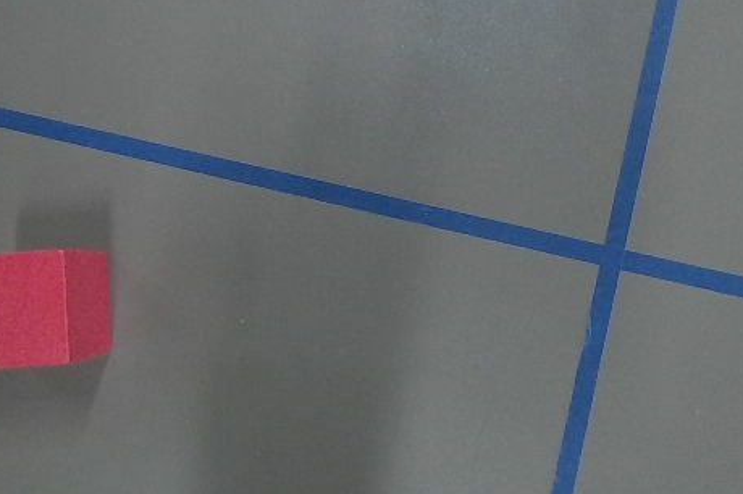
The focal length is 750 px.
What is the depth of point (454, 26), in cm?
38.0
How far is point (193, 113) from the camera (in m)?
0.38
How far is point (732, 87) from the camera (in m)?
0.37
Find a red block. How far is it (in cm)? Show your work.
Location: (36, 305)
Opposite edges: (32, 252), (37, 365)
Span in pixels = √((37 - 32)² + (365 - 252)²) = 113 px
Actual span ≈ 4.9 cm
Distance = focal length × actual span / span in pixels = 750 × 4.9 / 113 = 32.5 cm
